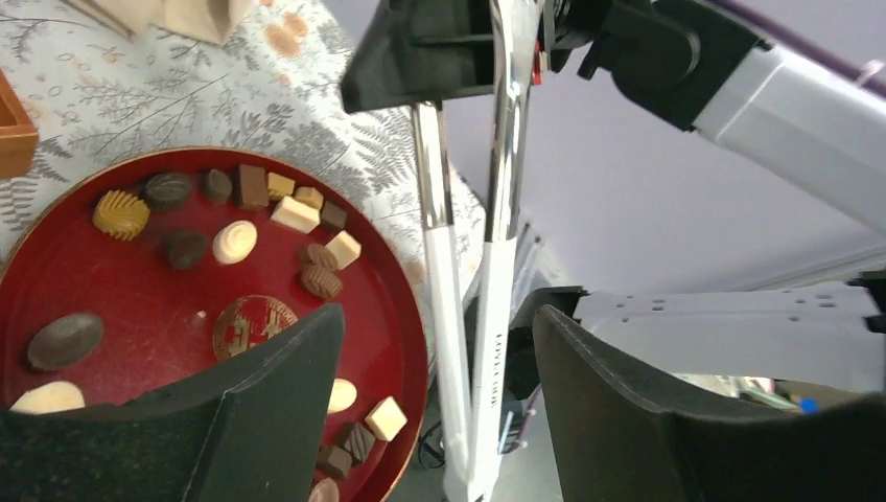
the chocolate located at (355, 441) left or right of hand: Left
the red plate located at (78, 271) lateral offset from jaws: 22.3 cm to the left
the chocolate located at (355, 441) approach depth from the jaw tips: 3.1 cm
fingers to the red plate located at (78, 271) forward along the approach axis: 8.6 cm
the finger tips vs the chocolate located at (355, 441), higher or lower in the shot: Higher
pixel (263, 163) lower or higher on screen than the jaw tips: Higher
